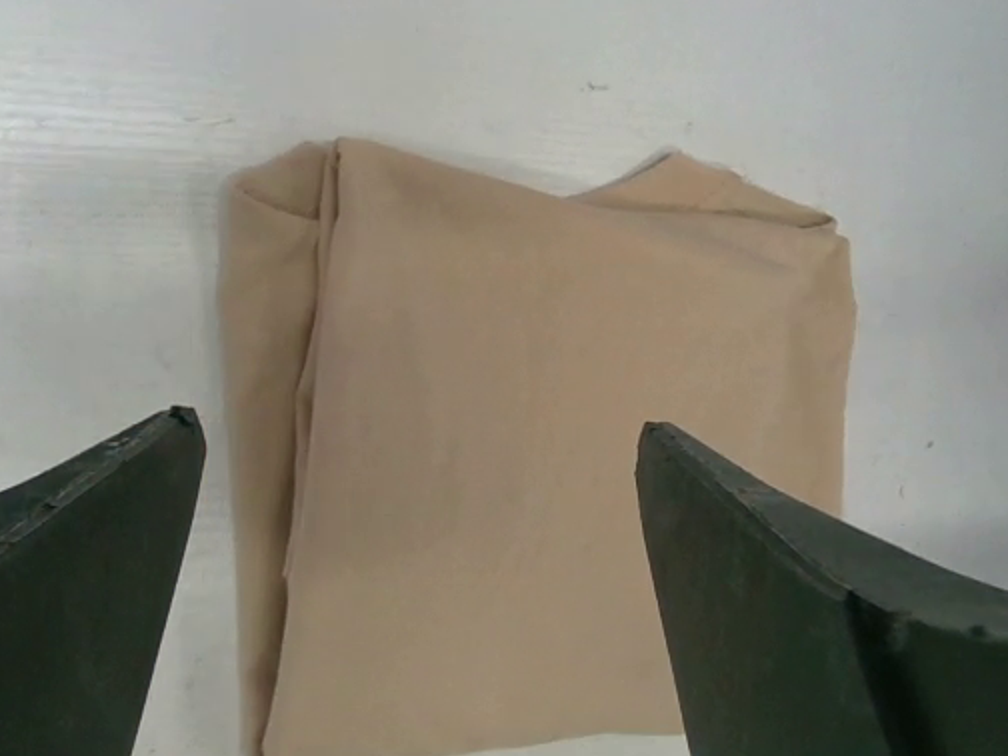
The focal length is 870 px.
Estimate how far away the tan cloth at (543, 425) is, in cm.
33.7
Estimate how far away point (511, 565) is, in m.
0.321
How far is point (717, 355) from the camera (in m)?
0.352
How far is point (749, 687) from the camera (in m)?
0.092
